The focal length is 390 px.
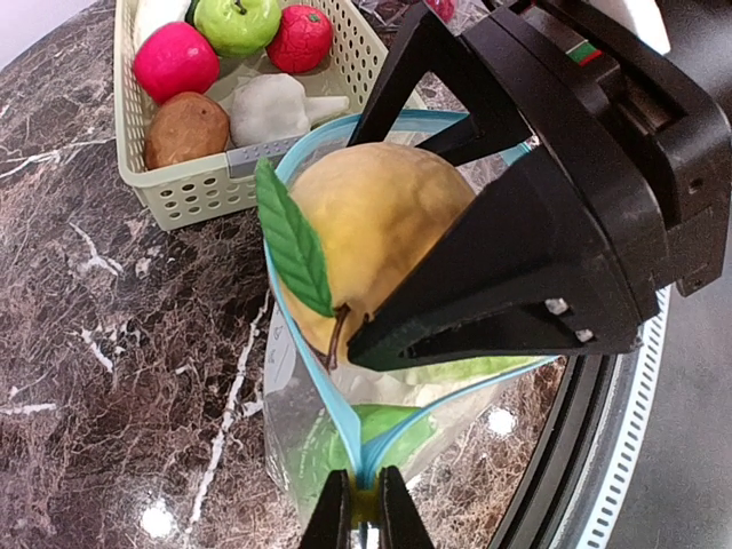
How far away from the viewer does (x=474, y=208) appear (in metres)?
0.068

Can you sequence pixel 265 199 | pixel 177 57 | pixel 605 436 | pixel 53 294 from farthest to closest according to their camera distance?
pixel 605 436 → pixel 177 57 → pixel 53 294 → pixel 265 199

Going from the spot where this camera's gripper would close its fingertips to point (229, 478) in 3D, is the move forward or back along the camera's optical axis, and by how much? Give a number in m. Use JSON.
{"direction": "forward", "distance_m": 0.131}

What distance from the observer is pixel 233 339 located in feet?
0.844

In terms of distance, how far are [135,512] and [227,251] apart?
0.199 m

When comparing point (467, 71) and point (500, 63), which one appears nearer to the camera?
point (500, 63)

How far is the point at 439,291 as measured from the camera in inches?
2.96

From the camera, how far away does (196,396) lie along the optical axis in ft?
0.781

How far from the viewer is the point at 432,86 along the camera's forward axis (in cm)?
39.6

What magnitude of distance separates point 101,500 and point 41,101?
0.384 m

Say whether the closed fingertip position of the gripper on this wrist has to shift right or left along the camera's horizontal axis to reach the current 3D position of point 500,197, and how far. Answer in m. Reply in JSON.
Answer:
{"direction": "right", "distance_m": 0.022}

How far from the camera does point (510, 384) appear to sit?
281mm

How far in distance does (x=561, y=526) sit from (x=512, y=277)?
314 mm

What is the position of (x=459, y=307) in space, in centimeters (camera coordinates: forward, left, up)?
(7.2, -1.9, -0.6)

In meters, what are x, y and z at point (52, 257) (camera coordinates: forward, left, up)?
(0.245, 0.240, 0.014)

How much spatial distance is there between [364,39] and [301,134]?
0.335ft

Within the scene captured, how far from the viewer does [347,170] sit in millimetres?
107

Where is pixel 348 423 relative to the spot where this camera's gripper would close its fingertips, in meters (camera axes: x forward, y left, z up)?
(0.007, 0.005, 0.015)

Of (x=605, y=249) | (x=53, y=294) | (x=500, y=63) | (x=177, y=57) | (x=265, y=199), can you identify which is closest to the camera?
(x=605, y=249)

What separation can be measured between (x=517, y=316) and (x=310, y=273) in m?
0.056

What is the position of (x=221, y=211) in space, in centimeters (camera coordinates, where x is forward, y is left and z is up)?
(27.8, 10.0, 4.8)

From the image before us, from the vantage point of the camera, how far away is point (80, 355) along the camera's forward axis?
8.96 inches

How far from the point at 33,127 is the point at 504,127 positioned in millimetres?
415

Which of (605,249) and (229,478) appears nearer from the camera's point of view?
(605,249)

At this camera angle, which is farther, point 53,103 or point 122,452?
point 53,103

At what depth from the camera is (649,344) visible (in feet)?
1.083

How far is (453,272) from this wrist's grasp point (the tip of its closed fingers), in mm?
60
